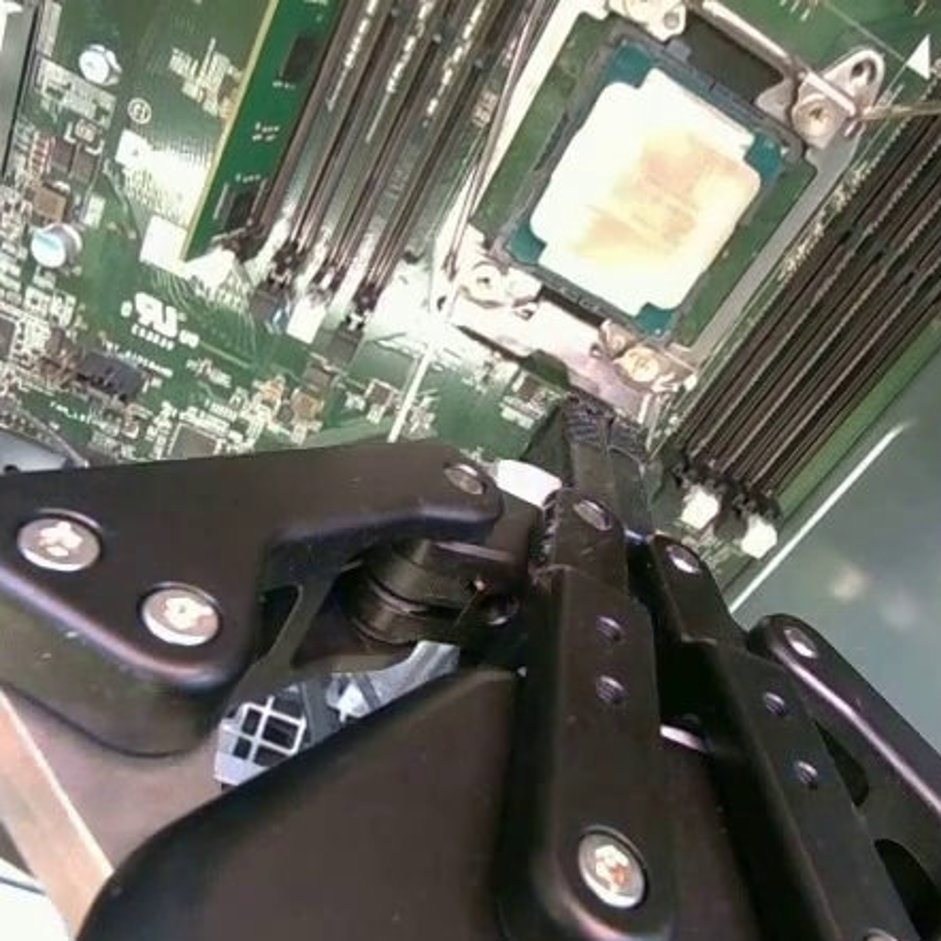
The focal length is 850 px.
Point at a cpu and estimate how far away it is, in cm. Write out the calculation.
Location: (654, 190)
Endpoints: (588, 290), (705, 102)
Size in pixels = √((705 - 588)² + (290 - 102)²) = 221 px
Physical size ≈ 4.8 cm
Distance from the camera = focal length · physical size / size in pixels = 850 · 4.8 / 221 = 18.5 cm
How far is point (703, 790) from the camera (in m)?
0.086
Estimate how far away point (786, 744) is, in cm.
8.7
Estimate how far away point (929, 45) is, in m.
0.183
